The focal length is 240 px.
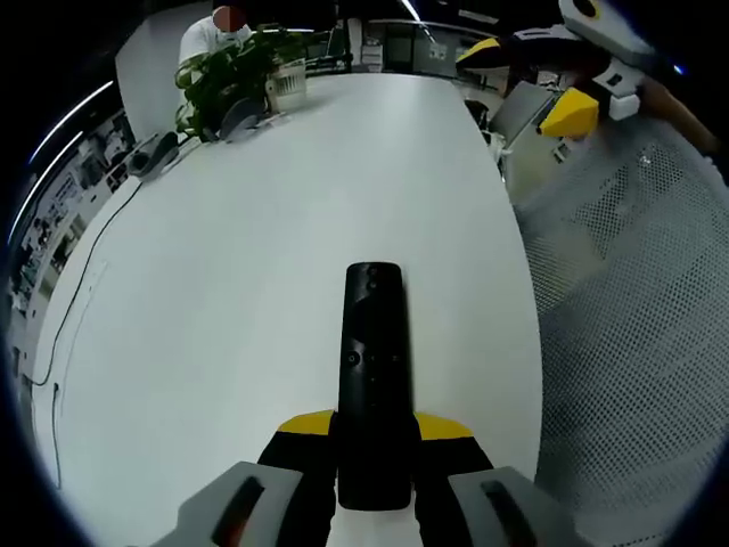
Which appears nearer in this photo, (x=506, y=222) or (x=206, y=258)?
(x=206, y=258)

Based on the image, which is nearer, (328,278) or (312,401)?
(312,401)

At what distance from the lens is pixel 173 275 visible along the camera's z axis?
0.588 ft

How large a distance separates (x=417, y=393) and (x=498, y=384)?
5.3 centimetres

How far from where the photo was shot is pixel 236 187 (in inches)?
9.96

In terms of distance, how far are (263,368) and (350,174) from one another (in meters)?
0.22

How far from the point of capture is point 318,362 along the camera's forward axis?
0.14 m

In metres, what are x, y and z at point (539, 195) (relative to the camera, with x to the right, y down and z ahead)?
(0.174, -0.105, 0.199)

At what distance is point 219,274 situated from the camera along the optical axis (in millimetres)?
178

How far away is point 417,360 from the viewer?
142 millimetres

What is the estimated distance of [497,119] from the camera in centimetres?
85.0

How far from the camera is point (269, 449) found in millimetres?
65

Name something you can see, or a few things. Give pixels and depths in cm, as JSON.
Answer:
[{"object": "smooth white worktop", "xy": [228, 308], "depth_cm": 16.1}, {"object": "slim black plastic remote", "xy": [373, 377], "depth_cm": 11.9}, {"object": "plain white tabletop", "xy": [251, 298], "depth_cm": 16.6}]

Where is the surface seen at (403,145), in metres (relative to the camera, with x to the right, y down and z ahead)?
(0.039, -0.214, 0.299)

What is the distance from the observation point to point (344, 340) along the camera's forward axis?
135 mm

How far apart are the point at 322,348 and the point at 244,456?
0.297ft

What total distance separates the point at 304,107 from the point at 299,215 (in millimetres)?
488

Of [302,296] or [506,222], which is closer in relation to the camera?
[302,296]
